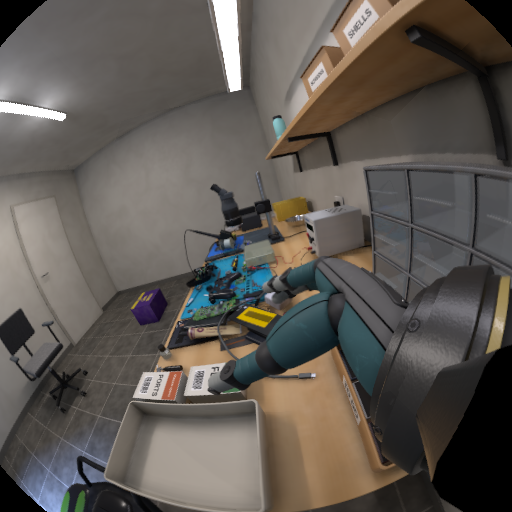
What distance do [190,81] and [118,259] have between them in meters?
2.906

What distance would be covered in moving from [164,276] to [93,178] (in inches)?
83.10

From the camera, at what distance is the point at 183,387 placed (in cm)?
30.1

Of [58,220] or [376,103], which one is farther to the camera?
[58,220]

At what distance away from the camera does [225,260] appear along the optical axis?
94.2 cm

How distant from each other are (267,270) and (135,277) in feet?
10.227

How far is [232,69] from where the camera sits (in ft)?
2.314

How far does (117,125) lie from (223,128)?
150.3cm

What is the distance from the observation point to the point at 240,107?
7.148ft

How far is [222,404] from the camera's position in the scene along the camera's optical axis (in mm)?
231

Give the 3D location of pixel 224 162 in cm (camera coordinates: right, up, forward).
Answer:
(-42.3, 125.5, 245.2)

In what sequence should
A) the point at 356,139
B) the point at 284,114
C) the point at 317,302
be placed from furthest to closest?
the point at 284,114 > the point at 356,139 > the point at 317,302

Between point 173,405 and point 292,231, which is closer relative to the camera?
point 173,405

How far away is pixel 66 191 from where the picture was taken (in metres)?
2.078

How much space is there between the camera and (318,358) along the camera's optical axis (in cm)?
32.1

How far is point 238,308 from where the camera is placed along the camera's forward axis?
514mm

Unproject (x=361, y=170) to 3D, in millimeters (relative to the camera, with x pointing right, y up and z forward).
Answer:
(383, 311, 608)

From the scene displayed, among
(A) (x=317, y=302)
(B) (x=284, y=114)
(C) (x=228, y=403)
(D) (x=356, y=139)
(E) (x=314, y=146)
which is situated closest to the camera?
(A) (x=317, y=302)

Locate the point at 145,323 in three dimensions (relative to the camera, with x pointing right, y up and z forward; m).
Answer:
(-1.264, -0.772, 1.948)

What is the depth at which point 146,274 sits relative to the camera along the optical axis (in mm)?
2971

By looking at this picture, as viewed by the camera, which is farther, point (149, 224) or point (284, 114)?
point (149, 224)

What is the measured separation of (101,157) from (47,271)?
6.295ft

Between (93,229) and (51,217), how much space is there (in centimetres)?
91.5
